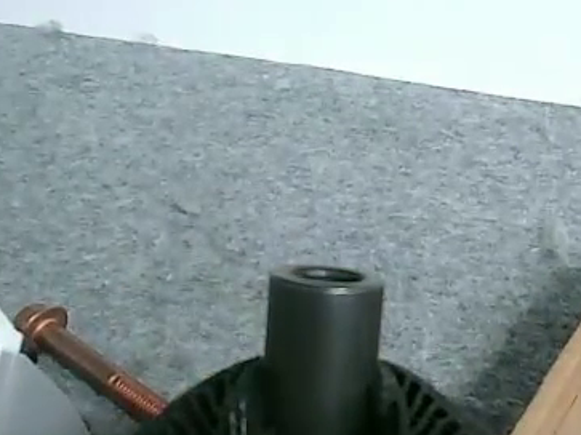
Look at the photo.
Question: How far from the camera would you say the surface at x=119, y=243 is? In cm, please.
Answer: 32.4 cm

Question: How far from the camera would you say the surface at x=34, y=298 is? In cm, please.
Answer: 29.4 cm

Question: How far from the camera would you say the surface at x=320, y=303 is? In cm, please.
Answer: 11.1 cm

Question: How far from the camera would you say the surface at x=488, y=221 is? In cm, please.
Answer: 35.3 cm

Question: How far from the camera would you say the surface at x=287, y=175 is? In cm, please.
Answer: 37.5 cm

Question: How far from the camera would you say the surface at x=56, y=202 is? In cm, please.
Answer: 34.7 cm

